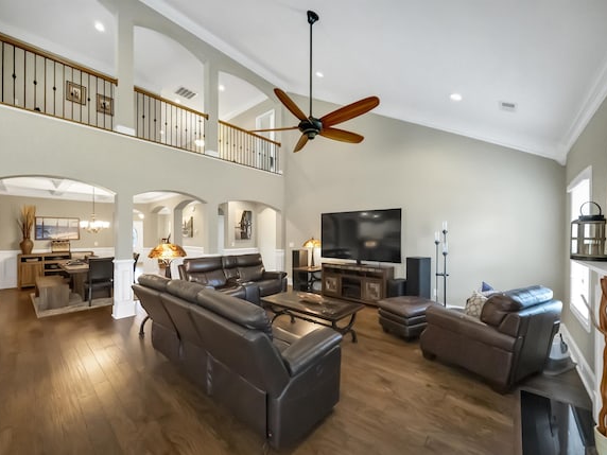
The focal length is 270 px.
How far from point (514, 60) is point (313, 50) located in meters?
2.86

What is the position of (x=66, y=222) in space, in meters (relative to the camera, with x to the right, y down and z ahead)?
(-6.81, -0.15, 7.60)

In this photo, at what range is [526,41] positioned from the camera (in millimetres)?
2325

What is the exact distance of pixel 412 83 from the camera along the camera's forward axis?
4.01 metres

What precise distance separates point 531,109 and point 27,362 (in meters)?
6.37

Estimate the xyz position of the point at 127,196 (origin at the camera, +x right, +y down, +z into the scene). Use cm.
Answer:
(-293, -51, 443)

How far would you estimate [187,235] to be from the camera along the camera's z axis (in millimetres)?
9062

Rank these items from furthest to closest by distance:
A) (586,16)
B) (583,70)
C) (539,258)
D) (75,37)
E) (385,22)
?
(75,37)
(539,258)
(385,22)
(583,70)
(586,16)

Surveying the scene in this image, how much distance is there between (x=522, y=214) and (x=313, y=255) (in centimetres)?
406

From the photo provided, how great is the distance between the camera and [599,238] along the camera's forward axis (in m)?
2.11

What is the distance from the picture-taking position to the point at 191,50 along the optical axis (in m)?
5.32

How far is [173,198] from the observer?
8.18m

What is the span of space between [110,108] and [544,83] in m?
7.69

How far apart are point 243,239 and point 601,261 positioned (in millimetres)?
7528

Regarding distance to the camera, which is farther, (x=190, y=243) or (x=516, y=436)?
(x=190, y=243)

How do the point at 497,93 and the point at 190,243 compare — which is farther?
the point at 190,243

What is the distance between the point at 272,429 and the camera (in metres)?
1.72

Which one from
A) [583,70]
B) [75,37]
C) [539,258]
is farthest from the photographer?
[75,37]

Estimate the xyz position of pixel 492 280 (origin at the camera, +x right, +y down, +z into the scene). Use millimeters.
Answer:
(3156, 886, 4599)

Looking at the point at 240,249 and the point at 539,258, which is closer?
the point at 539,258

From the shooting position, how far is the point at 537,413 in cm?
217

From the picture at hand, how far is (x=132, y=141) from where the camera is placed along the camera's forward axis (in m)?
4.50

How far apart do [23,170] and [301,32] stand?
4.35 meters
